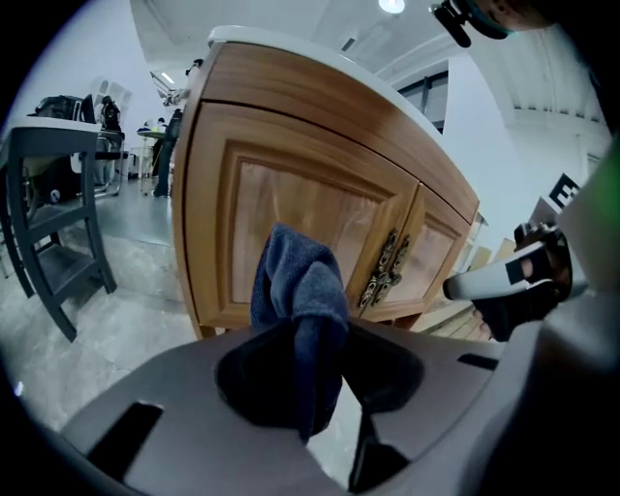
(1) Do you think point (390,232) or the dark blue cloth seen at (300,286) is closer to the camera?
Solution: The dark blue cloth seen at (300,286).
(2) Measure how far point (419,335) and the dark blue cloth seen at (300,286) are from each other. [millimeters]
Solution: Approx. 64 millimetres.
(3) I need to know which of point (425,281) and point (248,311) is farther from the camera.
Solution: Point (425,281).
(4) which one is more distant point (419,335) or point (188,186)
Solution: Point (188,186).
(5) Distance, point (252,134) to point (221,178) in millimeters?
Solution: Approx. 50 millimetres.
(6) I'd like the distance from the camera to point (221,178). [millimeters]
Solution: Approx. 117 millimetres.
